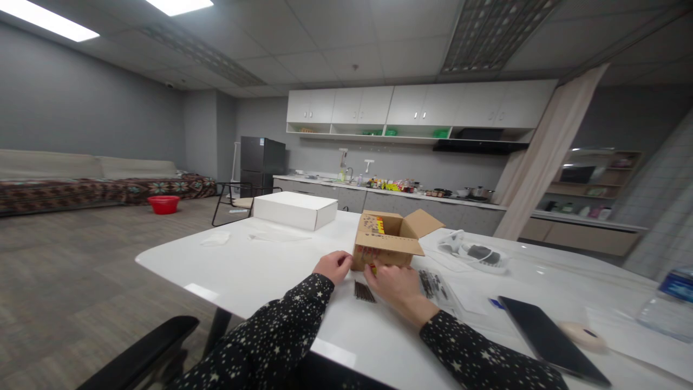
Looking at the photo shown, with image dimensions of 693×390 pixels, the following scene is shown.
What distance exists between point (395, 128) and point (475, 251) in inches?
96.26

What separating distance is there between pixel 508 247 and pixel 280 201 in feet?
3.42

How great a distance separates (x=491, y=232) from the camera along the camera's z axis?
217.5cm

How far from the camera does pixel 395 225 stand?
636 millimetres

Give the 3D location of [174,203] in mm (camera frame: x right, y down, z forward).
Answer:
(-2628, 111, 2605)

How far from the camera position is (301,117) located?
273.0 cm

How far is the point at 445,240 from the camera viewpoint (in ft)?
2.32

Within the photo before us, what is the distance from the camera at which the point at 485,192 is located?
2.39m

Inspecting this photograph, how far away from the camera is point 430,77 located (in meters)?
1.96

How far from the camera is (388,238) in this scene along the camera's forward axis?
410 mm

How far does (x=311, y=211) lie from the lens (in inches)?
27.77

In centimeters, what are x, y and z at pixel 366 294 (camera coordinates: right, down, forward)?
(4.7, 29.3, 38.7)

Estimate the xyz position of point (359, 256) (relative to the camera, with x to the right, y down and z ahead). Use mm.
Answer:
(35, 209, 451)

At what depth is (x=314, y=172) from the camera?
10.492 feet
